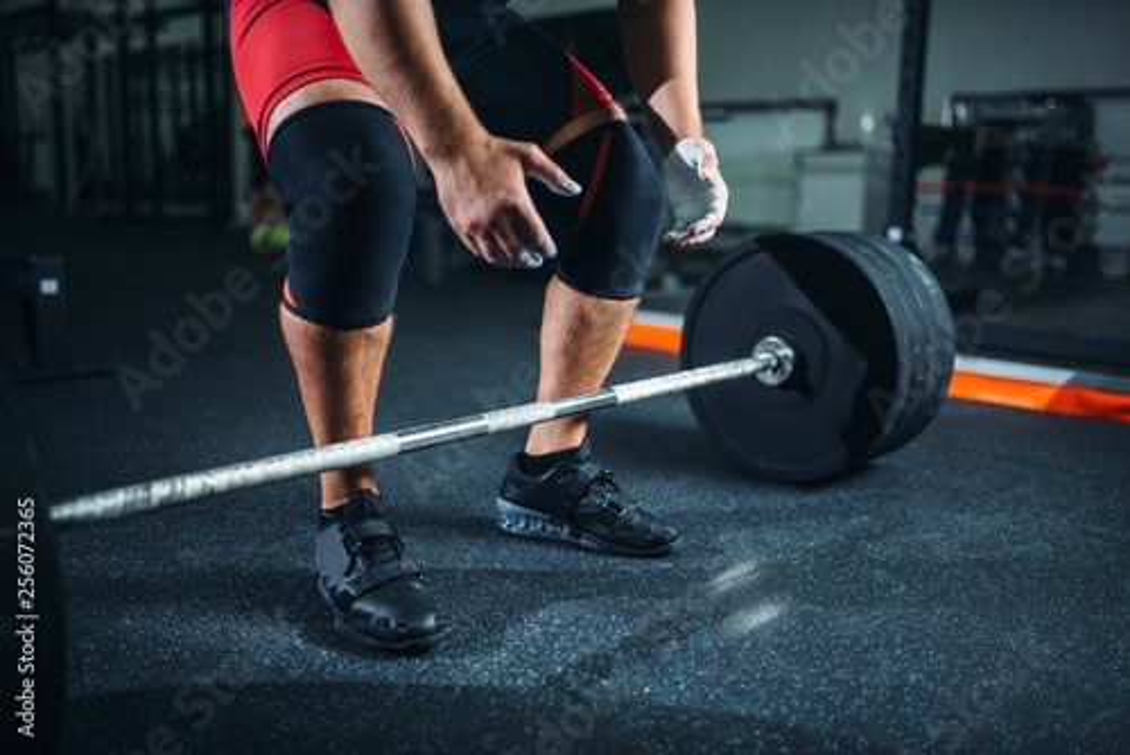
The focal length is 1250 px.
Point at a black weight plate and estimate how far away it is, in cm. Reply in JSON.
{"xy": [823, 365], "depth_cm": 206.6}
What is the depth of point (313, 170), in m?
1.493
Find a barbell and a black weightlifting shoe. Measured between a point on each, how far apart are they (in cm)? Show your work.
Barbell: at (742, 322), depth ≈ 217.9 cm
Black weightlifting shoe: at (579, 507), depth ≈ 183.5 cm
Gap in the image plane ≈ 40.8 cm
Depth gap = 217.9 - 183.5 = 34.4 cm
Total distance = sqrt(gap in the image plane^2 + depth gap^2) = sqrt(40.8^2 + 34.4^2) = 53.4 cm
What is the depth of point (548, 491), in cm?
185.1
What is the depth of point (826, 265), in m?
2.069
